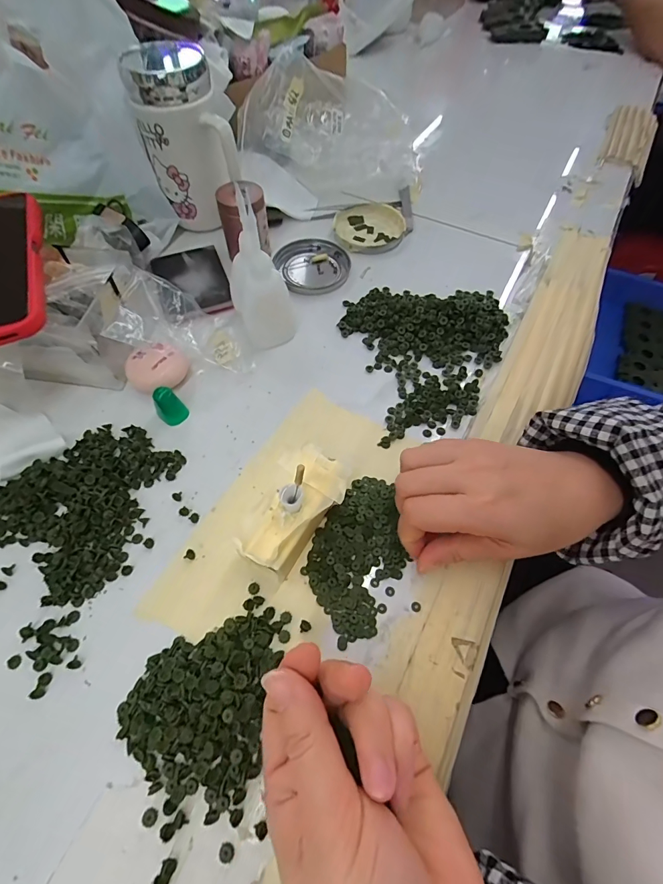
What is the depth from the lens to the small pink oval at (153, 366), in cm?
31.9
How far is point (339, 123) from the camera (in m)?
0.418
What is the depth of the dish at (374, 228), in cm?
44.2
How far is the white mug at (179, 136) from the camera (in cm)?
39.1
